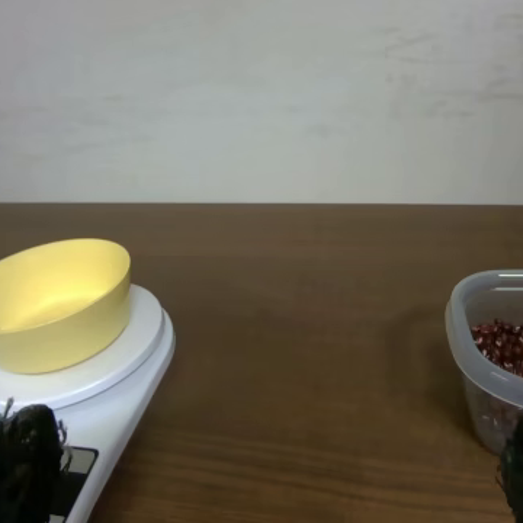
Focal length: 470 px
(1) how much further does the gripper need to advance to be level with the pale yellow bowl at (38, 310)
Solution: I'd say 25cm.
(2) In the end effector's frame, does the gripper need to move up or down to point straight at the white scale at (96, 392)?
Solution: Move the gripper down.
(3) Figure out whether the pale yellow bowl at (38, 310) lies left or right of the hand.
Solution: Left, no doubt.
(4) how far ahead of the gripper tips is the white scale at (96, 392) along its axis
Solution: About 17cm.
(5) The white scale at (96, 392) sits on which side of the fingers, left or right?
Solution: Going by the photo, left.
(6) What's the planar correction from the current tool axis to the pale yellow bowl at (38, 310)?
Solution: Shift 20cm left and 12cm down.
